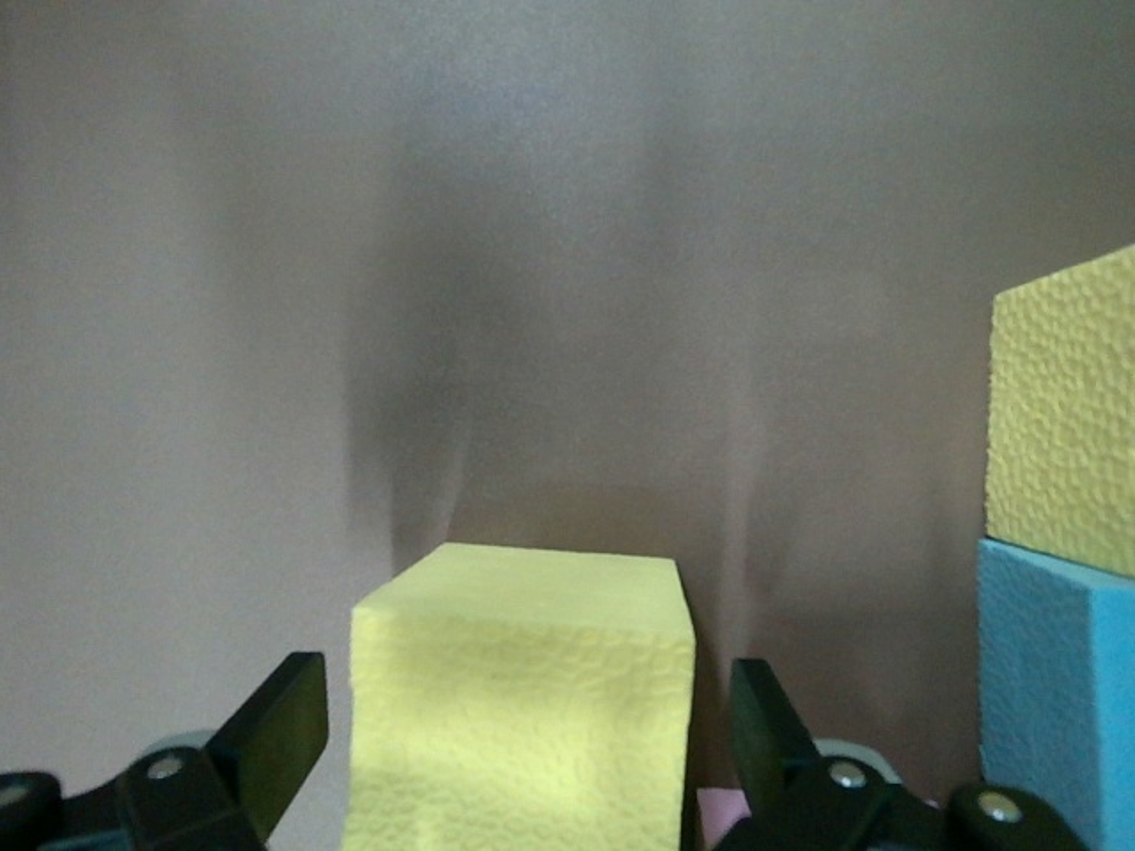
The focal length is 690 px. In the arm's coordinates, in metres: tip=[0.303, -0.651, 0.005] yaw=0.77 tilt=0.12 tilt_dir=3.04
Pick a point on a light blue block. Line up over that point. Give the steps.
Light blue block: at (1056, 692)
Where the gripper would land: (529, 692)
Gap right in the picture: about 0.105 m
Gap up in the picture: about 0.010 m
Picture right, in the arm's axes = (cos(yaw), sin(yaw)) = (cos(0.77), sin(0.77)) = (0.718, 0.696)
Picture up, in the arm's axes = (-sin(yaw), cos(yaw)) = (-0.696, 0.718)
Move = gap right * picture right + gap up * picture up = 0.105 * (0.718, 0.696) + 0.010 * (-0.696, 0.718) = (0.068, 0.080) m
Target = tip + move = (0.303, -0.651) + (0.068, 0.080) = (0.371, -0.571) m
Distance to move = sqrt(0.068^2 + 0.080^2) = 0.105 m
Lined up before the move (within 0.02 m)? 0.105 >= 0.02, so no
